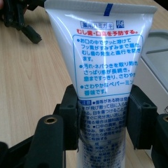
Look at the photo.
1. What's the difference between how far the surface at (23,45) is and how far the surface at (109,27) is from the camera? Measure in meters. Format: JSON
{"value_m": 0.260}
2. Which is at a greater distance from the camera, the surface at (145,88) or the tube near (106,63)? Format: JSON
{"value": "surface at (145,88)"}
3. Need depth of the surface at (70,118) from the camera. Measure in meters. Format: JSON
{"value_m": 0.074}
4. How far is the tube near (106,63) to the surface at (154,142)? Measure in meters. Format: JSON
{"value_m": 0.046}
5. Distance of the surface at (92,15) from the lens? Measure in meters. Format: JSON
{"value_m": 0.078}
